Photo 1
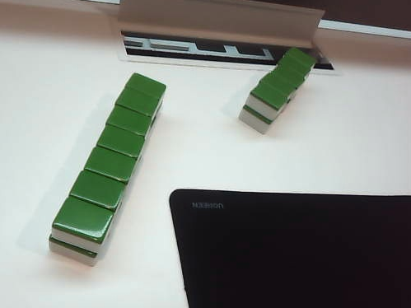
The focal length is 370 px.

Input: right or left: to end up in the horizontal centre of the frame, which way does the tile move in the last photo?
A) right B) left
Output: A)
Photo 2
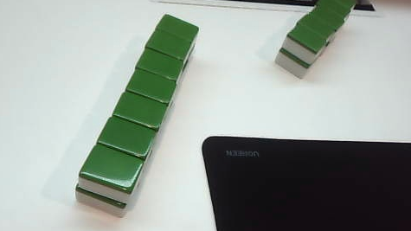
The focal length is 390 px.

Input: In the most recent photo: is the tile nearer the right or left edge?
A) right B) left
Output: B)
